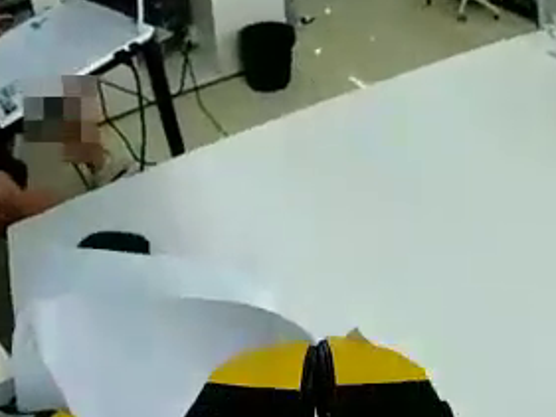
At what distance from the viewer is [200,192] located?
20.69 inches

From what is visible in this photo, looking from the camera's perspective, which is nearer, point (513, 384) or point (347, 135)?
point (513, 384)

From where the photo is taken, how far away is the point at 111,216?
50.7 cm

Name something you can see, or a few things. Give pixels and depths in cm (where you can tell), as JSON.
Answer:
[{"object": "curved white paper", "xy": [147, 344]}, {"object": "black mouse", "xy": [111, 244]}, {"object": "white table", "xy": [473, 206], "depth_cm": 47.9}]

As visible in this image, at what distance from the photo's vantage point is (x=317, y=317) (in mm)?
404

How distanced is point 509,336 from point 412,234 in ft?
0.536

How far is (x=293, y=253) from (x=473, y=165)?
0.281m

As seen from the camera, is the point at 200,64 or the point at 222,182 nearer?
the point at 222,182

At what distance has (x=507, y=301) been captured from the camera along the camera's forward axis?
1.270 ft

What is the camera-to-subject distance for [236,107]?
196.7 centimetres

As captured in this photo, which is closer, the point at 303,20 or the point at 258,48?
the point at 258,48

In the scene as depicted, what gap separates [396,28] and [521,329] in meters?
2.585

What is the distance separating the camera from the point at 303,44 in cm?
238.7

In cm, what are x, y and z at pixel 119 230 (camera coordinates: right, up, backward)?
(-19.6, -3.1, -49.2)

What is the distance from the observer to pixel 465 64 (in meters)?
0.708

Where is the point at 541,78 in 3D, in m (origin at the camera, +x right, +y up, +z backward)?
(0.515, 0.244, -0.669)

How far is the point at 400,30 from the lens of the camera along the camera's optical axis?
8.185 feet

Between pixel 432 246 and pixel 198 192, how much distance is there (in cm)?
29.2
